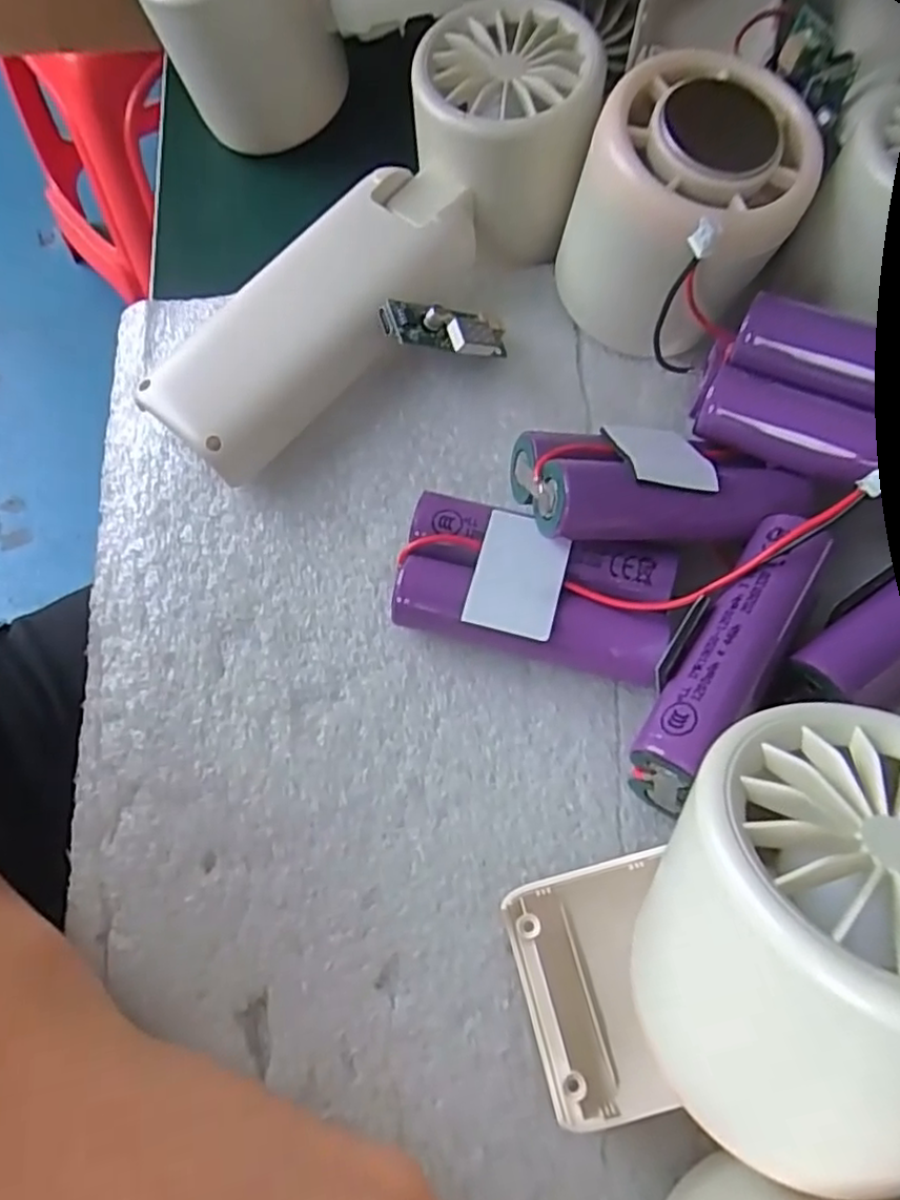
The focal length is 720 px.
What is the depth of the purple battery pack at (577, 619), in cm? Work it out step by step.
Endpoints: (406, 557), (678, 625)
True span ≈ 6.8 cm
Span in pixels = √((678 − 406)² + (625 − 557)²) = 280 px
Distance from the camera = focal length × true span / span in pixels = 720 × 6.8 / 280 = 17.5 cm
